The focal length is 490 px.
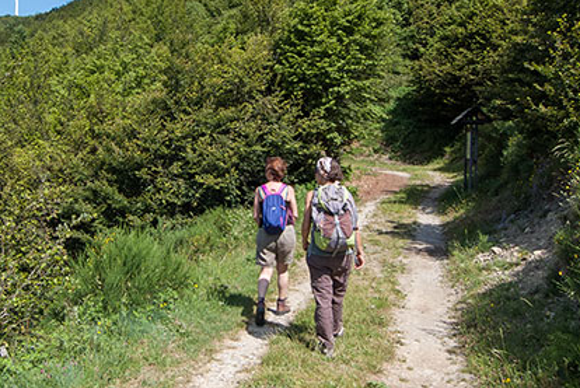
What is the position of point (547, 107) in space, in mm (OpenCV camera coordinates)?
(4705, -1689, 9947)

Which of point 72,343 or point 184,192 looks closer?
point 72,343

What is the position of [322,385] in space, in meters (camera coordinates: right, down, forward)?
(0.27, 1.79, 5.00)

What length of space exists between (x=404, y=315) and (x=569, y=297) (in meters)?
2.01

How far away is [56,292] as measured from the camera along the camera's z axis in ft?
22.8

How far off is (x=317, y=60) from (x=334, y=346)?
14894 mm

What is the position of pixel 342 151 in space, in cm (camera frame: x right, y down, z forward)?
(197, -173, 1987)

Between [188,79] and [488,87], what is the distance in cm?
925

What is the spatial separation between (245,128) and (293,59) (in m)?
4.67

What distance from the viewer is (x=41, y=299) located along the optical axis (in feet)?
22.4

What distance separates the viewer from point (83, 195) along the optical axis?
49.1 ft

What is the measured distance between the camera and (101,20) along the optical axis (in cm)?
6136

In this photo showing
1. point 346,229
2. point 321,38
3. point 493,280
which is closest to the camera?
point 346,229

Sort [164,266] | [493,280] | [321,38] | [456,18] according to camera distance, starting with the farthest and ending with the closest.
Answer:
[456,18] > [321,38] > [493,280] > [164,266]

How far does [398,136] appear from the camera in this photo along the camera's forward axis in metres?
35.9

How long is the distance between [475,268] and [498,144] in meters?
9.91

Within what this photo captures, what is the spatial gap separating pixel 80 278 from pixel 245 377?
3366mm

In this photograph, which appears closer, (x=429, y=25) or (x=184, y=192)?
(x=184, y=192)

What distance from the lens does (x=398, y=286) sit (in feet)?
29.7

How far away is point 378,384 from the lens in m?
5.21

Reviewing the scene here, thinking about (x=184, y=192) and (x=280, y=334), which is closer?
(x=280, y=334)

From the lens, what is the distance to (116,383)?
4.66 metres

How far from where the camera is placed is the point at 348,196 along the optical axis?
18.3 feet
